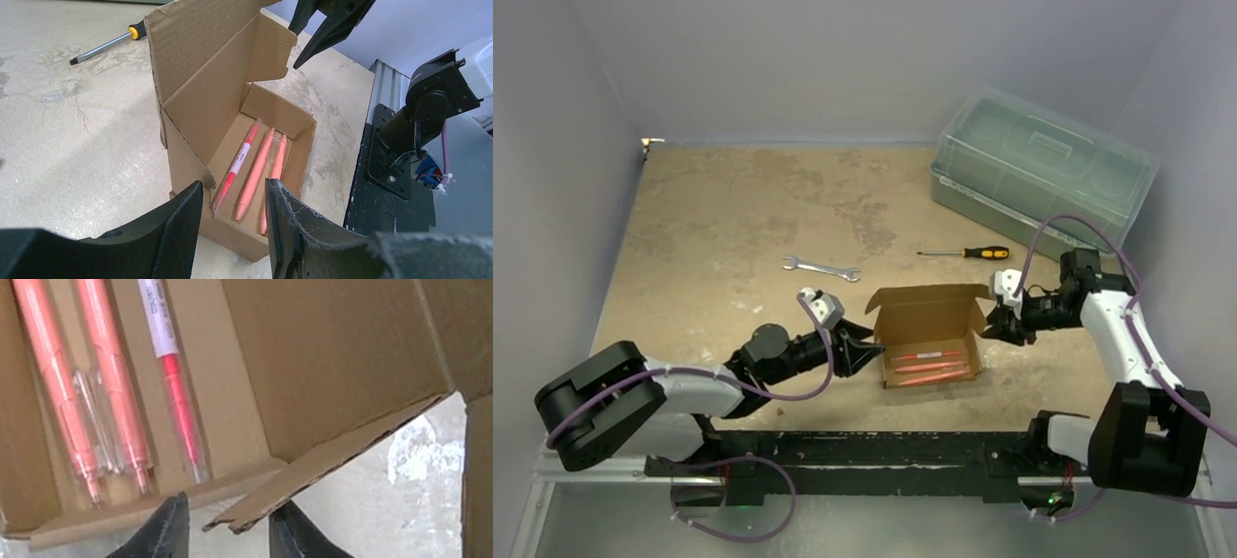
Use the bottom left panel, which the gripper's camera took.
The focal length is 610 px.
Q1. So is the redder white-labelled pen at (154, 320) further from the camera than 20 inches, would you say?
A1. no

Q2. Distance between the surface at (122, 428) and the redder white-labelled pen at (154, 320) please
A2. It's about 1.8 inches.

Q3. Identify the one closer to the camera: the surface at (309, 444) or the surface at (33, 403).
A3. the surface at (309, 444)

